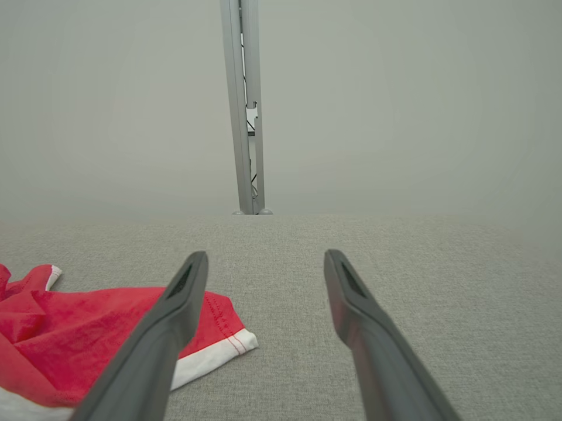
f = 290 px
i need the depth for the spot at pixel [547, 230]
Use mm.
785 mm
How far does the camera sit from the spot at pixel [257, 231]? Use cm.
38.9 cm
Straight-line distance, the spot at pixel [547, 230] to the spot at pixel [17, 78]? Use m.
1.360 m
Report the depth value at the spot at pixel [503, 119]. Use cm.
67.0 cm
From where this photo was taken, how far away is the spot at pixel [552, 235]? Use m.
0.791 m
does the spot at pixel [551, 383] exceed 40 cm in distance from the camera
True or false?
False
